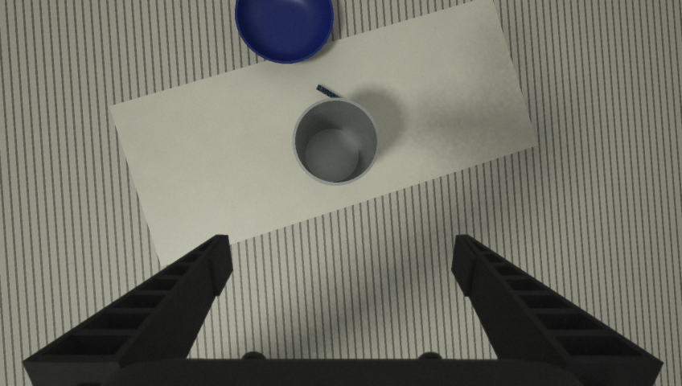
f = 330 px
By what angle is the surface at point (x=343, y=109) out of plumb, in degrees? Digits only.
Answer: 2
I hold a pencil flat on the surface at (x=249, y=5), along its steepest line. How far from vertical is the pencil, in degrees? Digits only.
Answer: 38
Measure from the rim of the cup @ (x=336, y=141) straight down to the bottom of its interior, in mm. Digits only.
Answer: 114
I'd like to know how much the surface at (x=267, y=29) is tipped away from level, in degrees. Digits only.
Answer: 1
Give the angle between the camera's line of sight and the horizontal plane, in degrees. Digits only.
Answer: 86
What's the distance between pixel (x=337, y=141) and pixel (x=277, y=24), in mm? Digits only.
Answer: 172
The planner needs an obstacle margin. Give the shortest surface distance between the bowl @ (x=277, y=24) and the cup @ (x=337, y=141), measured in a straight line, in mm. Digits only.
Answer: 79
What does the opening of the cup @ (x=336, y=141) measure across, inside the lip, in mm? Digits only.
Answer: 81
